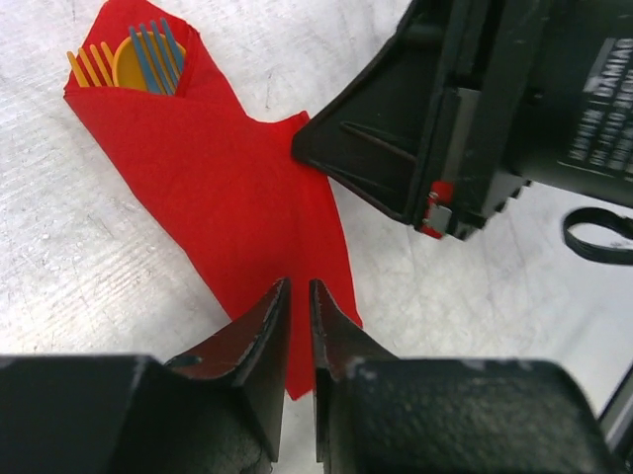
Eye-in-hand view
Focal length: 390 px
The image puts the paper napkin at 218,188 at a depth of 18.7 cm.
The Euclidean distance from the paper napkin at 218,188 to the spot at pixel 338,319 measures 11.1 cm.
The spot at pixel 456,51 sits 11.2 cm from the camera.
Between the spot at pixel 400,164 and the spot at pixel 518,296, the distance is 15.9 cm.
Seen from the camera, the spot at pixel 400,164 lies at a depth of 15.0 cm.
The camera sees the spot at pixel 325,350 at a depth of 8.1 cm.
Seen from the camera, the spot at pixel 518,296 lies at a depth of 25.3 cm.
